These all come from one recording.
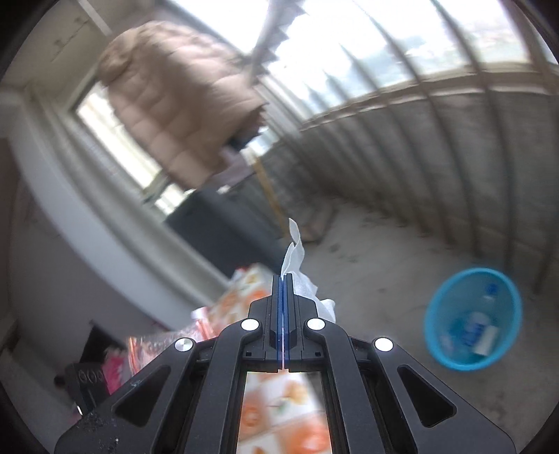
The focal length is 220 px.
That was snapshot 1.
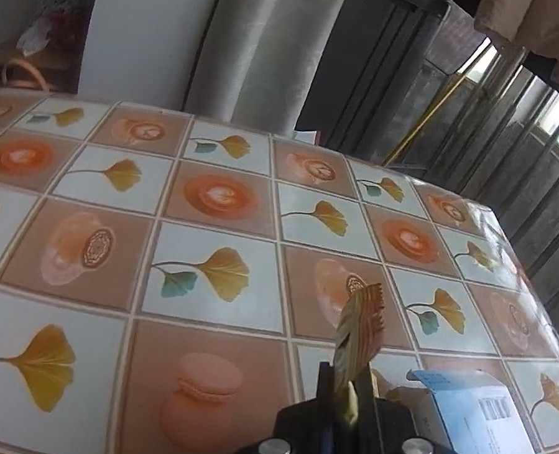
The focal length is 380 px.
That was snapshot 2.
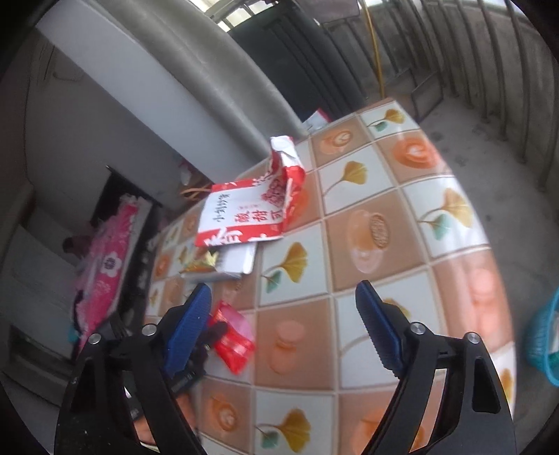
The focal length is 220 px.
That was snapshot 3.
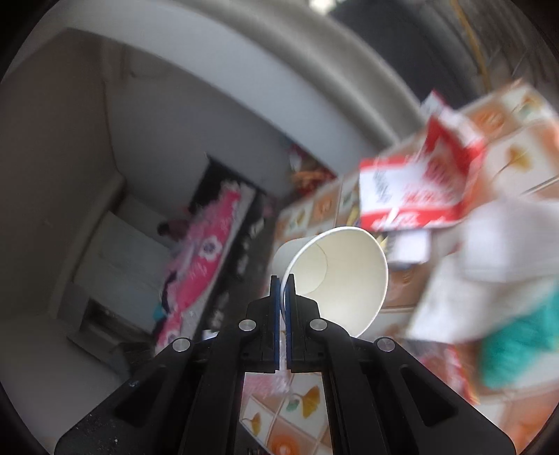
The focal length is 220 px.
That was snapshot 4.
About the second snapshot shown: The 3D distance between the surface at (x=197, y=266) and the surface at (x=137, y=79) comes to seventy-one centimetres.
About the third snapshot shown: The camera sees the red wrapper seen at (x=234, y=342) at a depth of twenty-one centimetres.
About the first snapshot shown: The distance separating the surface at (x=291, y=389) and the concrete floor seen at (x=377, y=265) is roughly seventy-four centimetres.
